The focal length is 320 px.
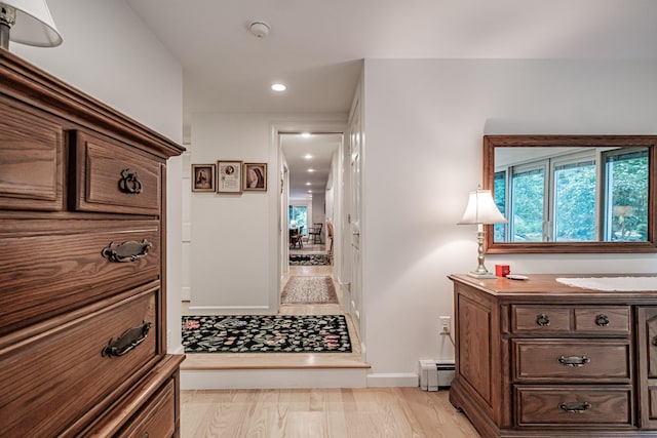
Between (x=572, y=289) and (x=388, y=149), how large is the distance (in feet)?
4.42

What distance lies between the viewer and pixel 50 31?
2.60ft

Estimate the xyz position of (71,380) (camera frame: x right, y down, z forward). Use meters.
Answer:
(-0.45, 0.28, 0.57)

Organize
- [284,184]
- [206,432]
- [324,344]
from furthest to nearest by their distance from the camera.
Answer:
[284,184] → [324,344] → [206,432]

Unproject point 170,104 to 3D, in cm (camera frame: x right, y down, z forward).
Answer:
(-114, -83, 233)

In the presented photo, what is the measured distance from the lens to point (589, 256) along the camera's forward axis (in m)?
2.27

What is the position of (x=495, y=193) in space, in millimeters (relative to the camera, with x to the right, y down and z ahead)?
(1163, -179, 2258)

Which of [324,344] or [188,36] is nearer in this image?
[188,36]

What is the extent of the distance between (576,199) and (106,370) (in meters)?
2.72

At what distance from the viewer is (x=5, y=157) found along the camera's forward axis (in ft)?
1.47

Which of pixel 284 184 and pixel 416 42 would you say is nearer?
pixel 416 42

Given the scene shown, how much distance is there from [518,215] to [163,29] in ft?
8.57

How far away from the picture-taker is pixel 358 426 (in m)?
1.83

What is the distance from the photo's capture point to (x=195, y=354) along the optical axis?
2.46 m

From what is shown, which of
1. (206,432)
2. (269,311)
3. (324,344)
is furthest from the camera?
(269,311)

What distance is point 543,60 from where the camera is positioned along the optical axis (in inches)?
90.3

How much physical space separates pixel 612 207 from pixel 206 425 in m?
2.97

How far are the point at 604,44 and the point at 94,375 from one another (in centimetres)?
306

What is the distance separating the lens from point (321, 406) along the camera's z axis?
6.66 ft

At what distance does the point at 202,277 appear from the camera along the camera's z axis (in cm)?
348

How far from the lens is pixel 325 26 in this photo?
6.31 ft

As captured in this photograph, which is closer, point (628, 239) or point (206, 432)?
point (206, 432)

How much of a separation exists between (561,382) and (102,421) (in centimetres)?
190
